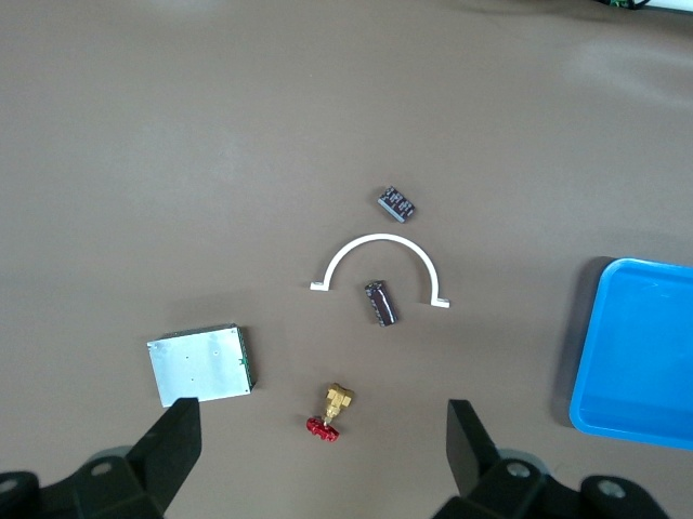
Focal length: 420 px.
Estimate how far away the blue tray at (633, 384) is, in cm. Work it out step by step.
Real size ≈ 26.1 cm
Edge pixels: (629, 439), (657, 263)
Size in the image = sqrt((657 - 629)^2 + (439 - 263)^2) = 178 px
Depth = focal length * real size / size in the image = 420 * 26.1 / 178 = 61.6 cm
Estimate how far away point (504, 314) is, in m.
0.619
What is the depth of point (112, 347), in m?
0.622
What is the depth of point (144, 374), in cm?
62.6
